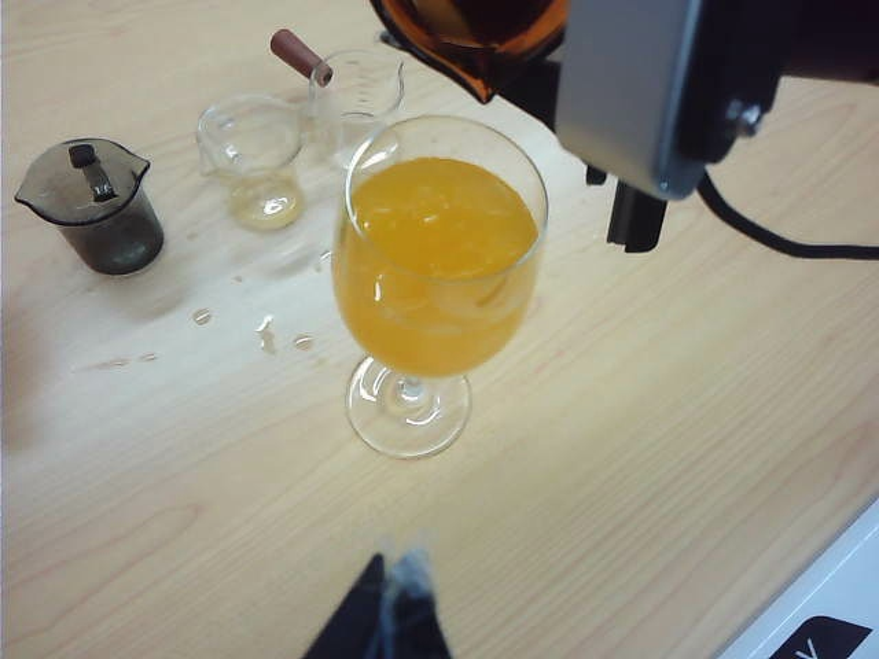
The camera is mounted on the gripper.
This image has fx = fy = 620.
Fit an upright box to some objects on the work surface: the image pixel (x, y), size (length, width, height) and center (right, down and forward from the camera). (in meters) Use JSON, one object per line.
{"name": "wine glass", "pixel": [442, 223], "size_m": [0.071, 0.068, 0.196], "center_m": [-0.008, 0.003, 0.284]}

